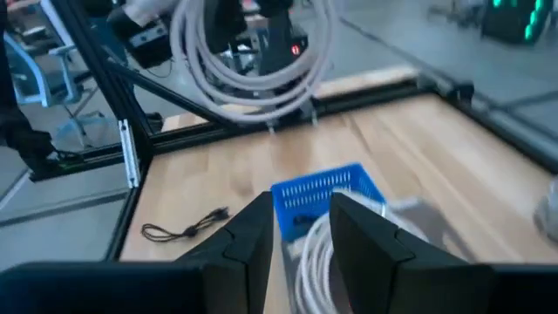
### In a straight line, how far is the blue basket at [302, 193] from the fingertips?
36.6 centimeters

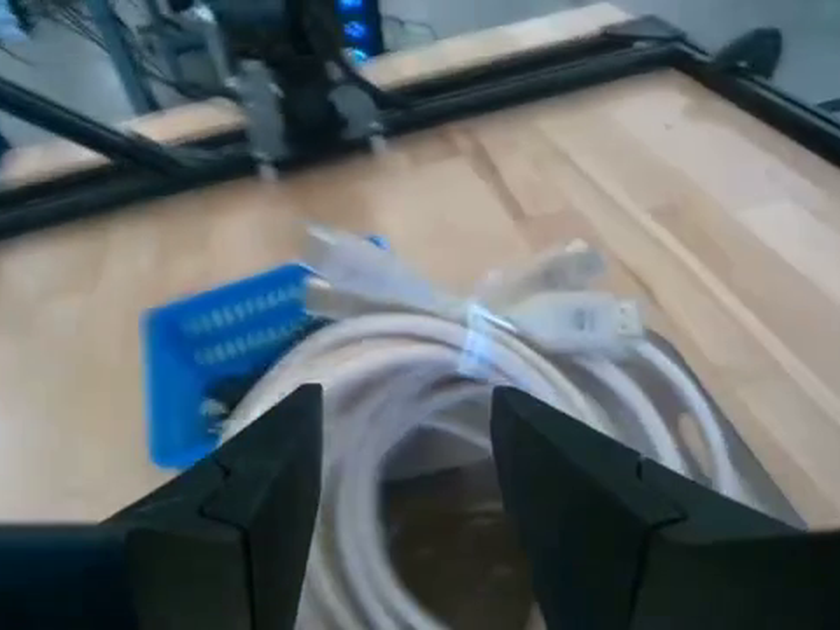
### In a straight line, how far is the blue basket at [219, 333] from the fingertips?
26.0 centimeters

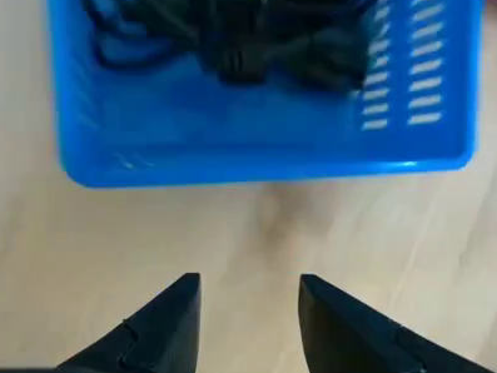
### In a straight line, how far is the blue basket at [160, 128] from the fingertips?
9.4 centimeters

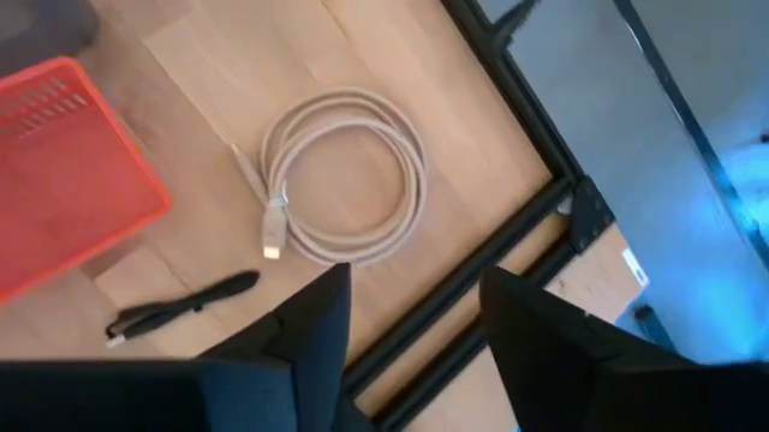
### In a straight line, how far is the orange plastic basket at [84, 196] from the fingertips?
29.6 centimeters

